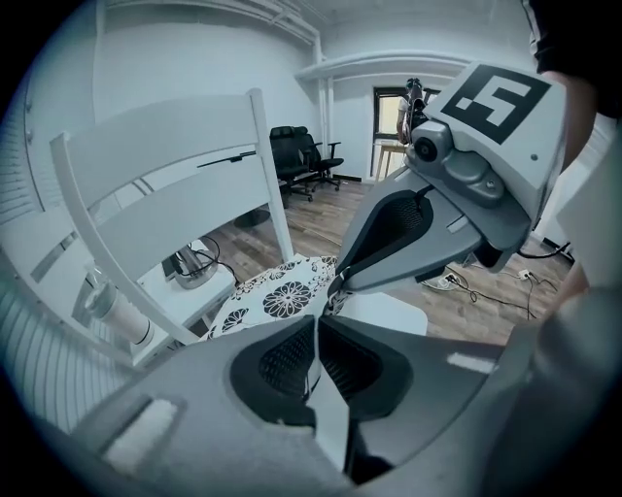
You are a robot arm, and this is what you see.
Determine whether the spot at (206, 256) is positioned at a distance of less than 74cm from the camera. Yes.
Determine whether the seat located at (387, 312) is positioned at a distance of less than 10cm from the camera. No.
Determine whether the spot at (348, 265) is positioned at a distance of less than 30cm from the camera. Yes.
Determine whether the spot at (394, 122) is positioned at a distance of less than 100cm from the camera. No.
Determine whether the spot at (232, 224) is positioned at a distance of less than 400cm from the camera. Yes.
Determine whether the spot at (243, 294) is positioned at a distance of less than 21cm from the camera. No.
